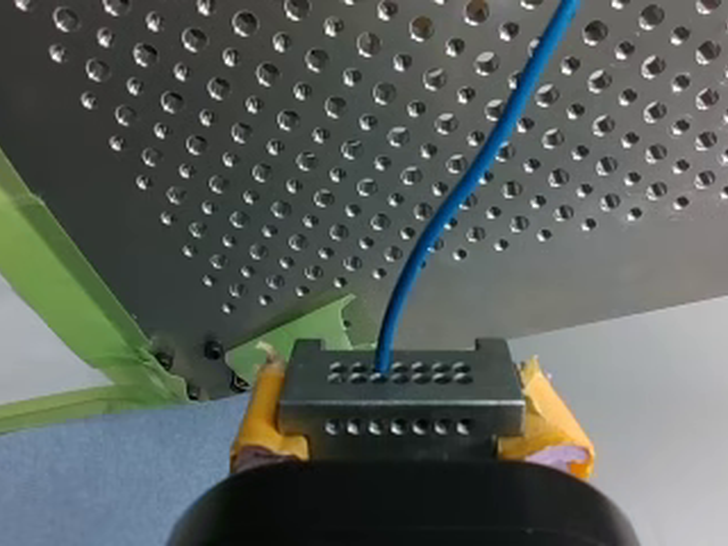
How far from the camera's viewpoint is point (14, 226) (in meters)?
0.322

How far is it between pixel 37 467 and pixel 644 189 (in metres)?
0.411

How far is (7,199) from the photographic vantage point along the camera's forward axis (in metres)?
0.311

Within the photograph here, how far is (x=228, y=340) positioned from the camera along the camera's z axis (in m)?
0.376

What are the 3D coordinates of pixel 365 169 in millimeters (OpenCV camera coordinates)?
(1, -45, 298)

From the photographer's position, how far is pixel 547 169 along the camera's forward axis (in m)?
0.297

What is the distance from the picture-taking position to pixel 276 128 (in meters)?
0.285

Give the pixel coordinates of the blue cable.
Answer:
(456, 199)

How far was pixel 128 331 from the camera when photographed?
14.63 inches

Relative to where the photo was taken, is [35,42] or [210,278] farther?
[210,278]

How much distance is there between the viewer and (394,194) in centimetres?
31.2

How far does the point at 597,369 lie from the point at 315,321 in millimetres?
189

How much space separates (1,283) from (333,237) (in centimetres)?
16.8

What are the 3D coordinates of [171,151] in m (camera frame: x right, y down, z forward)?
(-0.081, -0.051, 0.293)

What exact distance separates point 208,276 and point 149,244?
1.30 inches

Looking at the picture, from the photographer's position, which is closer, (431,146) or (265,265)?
(431,146)

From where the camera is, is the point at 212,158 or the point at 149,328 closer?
the point at 212,158

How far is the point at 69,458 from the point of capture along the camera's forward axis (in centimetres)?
45.6
